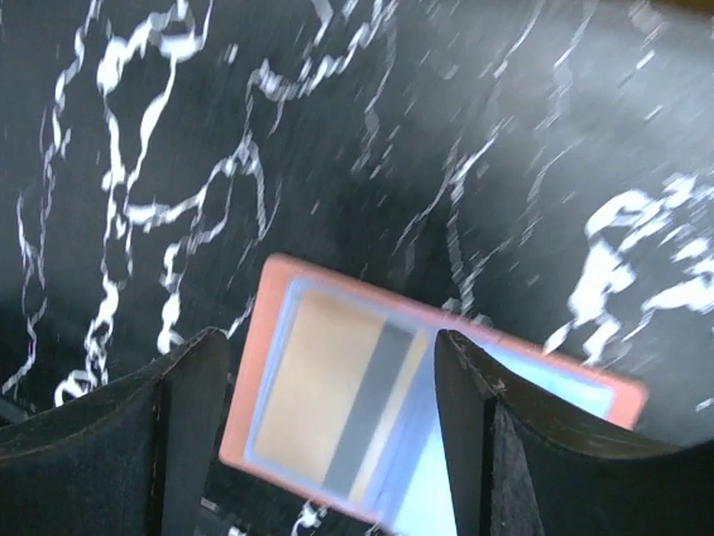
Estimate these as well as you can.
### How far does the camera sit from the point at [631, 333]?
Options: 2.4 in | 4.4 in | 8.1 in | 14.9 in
8.1 in

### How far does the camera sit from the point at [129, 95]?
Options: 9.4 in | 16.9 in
9.4 in

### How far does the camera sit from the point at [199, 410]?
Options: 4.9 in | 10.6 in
4.9 in

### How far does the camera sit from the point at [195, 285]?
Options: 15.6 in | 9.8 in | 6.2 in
9.8 in

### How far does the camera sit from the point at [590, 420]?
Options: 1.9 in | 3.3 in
3.3 in

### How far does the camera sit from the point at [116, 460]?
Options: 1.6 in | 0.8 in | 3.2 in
3.2 in

